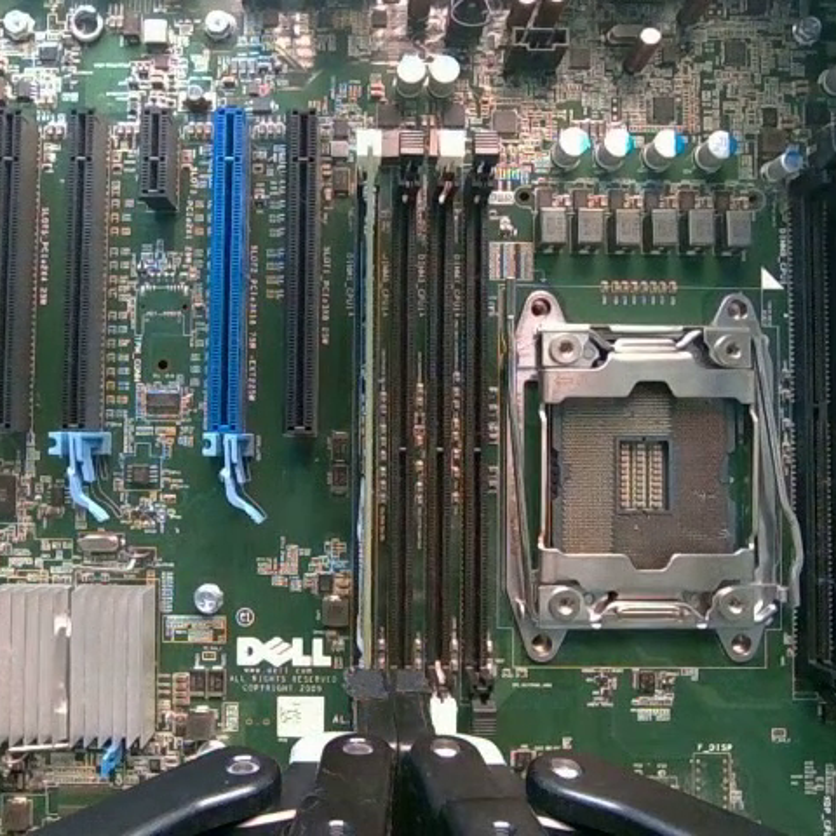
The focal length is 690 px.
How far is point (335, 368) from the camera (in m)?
0.195
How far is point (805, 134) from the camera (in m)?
0.197
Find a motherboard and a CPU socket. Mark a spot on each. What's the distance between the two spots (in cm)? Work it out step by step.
Motherboard: pixel (281, 352), depth ≈ 19.5 cm
CPU socket: pixel (648, 514), depth ≈ 19.1 cm
Offset across the image ≈ 11.3 cm
Depth offset = 19.5 - 19.1 = 0.4 cm
Distance = √(offset across the image² + depth offset²) = √(11.3² + 0.4²) = 11.3 cm
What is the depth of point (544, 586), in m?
0.187
